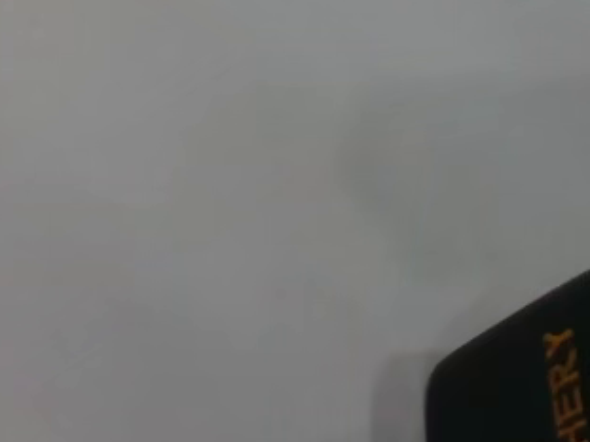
Prompt: Along the viewing direction, how far away is point (429, 97)?
[A] 318 mm [B] 661 mm
Response: A

Prompt: what depth is point (486, 270) at
[A] 156 mm [B] 44 mm [C] 83 mm [D] 294 mm
Response: D

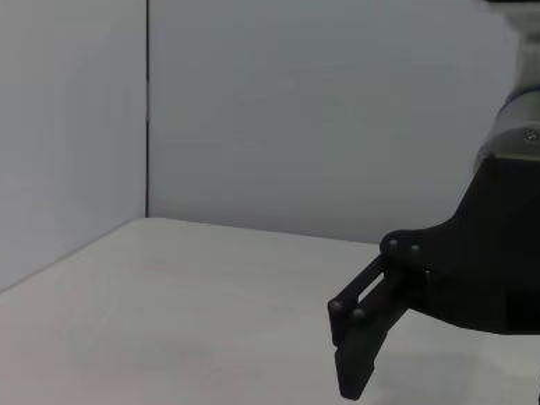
Prompt: Along the viewing direction, how far away is point (327, 222)?
[A] 1577 mm [B] 911 mm [C] 527 mm [D] 304 mm
Response: B

Prompt: what depth is point (151, 307) at
[A] 427 mm [B] 699 mm [C] 160 mm [D] 261 mm
Response: B

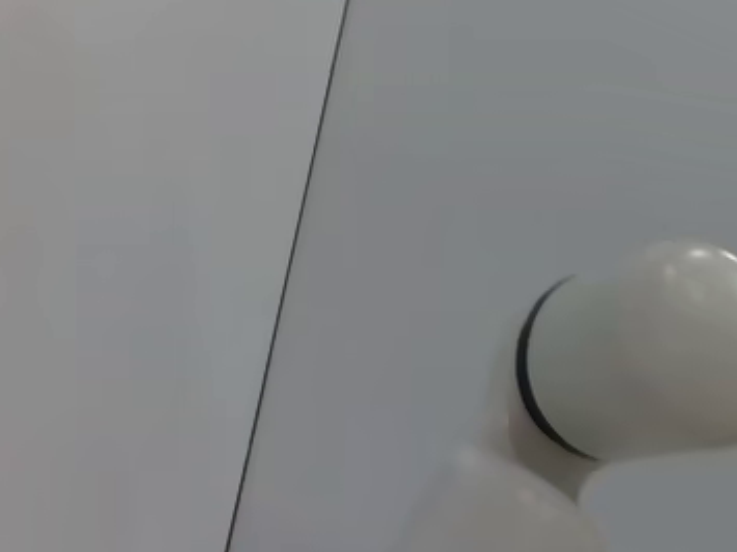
Prompt: Along the viewing direction, how far away is point (530, 3)?
[A] 1039 mm [B] 2187 mm [C] 493 mm [D] 4606 mm
Response: A

Prompt: what depth is point (607, 160) at
[A] 991 mm [B] 2088 mm
Response: A

